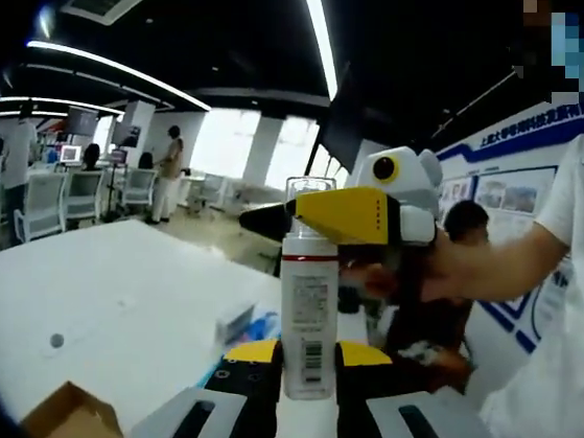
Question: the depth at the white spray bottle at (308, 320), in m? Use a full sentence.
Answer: Along the camera's viewing axis, the white spray bottle at (308, 320) is 0.09 m out.

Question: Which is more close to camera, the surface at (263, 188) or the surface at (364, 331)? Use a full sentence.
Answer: For the surface at (263, 188) versus the surface at (364, 331), closer to the camera is the surface at (364, 331).

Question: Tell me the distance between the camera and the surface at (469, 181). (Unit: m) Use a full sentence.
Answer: The surface at (469, 181) has a depth from the camera of 2.06 m.

